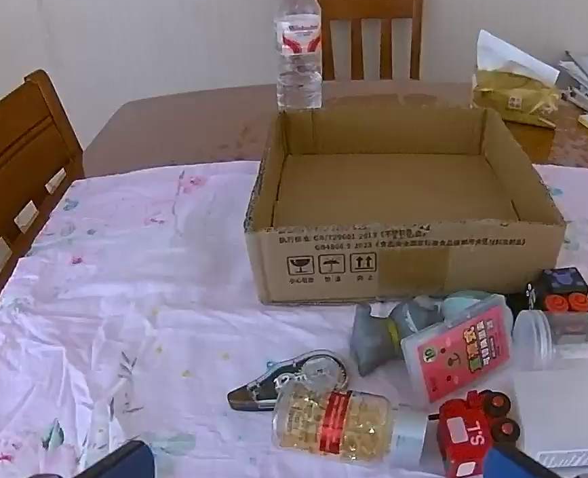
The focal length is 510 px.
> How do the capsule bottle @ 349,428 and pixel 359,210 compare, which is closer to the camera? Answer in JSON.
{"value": "capsule bottle @ 349,428"}
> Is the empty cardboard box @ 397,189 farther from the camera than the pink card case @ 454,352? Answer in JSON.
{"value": true}
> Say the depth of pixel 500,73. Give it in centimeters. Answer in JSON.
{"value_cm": 68.9}
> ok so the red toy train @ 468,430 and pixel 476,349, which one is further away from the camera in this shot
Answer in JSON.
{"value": "pixel 476,349"}
